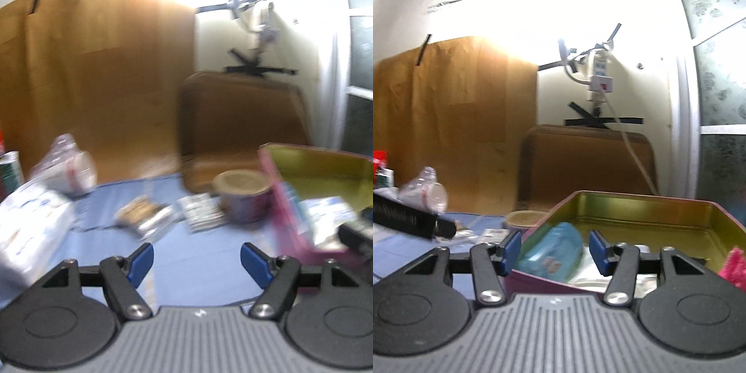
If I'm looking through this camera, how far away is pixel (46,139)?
17 inches

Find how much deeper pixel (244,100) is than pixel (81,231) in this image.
7 inches

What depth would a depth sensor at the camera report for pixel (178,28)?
16 inches

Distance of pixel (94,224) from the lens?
13 inches

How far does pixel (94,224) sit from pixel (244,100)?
17 inches

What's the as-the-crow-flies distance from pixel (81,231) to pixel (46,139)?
12 inches

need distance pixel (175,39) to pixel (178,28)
1 inch

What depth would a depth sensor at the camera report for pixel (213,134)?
19 inches

